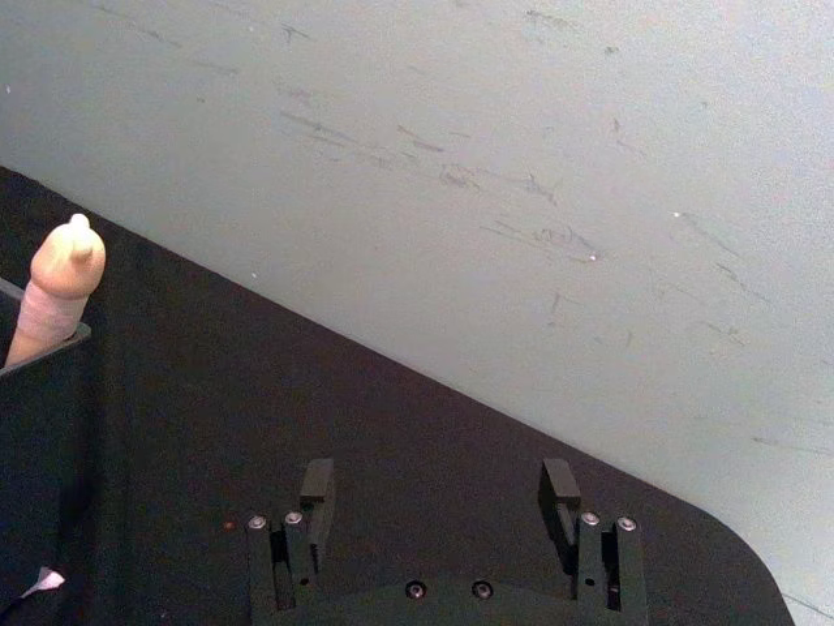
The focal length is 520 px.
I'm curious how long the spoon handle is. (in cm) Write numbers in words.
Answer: five centimetres
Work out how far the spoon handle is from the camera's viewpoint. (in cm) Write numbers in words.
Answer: fourteen centimetres
